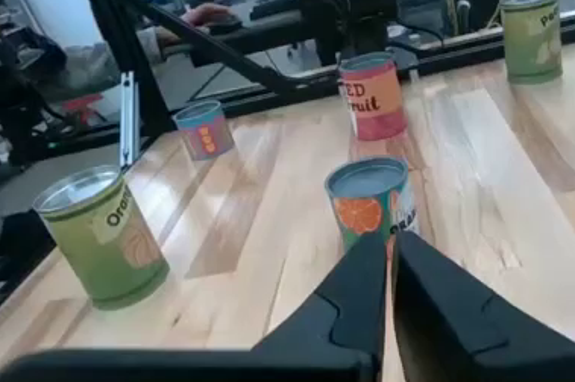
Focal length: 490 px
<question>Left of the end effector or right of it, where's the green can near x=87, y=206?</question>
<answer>The lateral correction needed for the green can near x=87, y=206 is to the left.</answer>
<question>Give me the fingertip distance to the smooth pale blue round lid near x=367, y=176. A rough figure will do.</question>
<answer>The straight-line distance between the gripper tips and the smooth pale blue round lid near x=367, y=176 is 26 cm.</answer>
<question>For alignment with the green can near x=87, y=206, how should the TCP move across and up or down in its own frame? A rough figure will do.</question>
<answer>Aligning the claw with the green can near x=87, y=206 in the gripper's frame takes 20 cm left and 9 cm down.</answer>
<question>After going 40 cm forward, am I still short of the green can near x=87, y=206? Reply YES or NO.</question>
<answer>NO.</answer>
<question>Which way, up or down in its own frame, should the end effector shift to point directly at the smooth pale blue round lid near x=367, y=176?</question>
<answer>In the gripper's frame, pointing straight at the smooth pale blue round lid near x=367, y=176 requires the gripper to move down.</answer>
